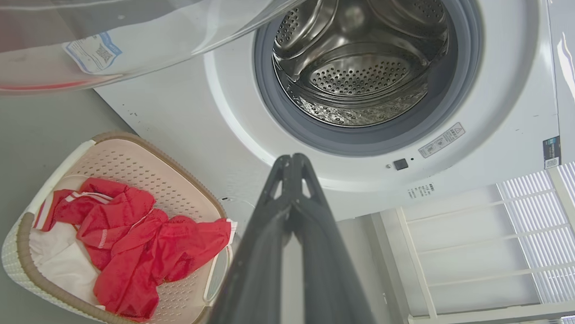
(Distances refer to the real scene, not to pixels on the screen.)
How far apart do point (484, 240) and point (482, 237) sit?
41 mm

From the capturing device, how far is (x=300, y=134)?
52.6cm

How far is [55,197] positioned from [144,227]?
0.139 metres

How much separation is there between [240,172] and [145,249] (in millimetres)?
221

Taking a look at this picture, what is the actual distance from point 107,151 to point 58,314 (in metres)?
0.255

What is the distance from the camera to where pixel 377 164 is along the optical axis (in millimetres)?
533

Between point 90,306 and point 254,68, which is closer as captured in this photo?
point 90,306

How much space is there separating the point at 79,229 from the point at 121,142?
6.10 inches

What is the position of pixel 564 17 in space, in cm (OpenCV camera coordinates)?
(35.9, -18.6, 31.7)

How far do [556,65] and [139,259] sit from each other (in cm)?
71.1

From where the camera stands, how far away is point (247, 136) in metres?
0.544

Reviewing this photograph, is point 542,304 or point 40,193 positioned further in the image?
point 542,304

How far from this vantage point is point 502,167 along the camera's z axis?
47.0 cm

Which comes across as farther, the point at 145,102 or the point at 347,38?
the point at 347,38

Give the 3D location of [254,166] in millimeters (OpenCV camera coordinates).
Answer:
(-69, 9, 576)

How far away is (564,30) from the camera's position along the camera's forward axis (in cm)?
32.6

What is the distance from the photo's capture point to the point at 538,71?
361 millimetres

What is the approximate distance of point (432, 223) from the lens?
180.2 centimetres

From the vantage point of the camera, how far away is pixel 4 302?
1.234ft

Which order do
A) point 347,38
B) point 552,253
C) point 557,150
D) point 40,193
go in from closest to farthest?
point 40,193
point 557,150
point 347,38
point 552,253

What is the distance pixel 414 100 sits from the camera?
0.484m

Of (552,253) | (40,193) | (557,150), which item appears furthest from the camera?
(552,253)

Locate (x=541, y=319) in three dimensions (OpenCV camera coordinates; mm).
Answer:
(1764, 1103, 1819)
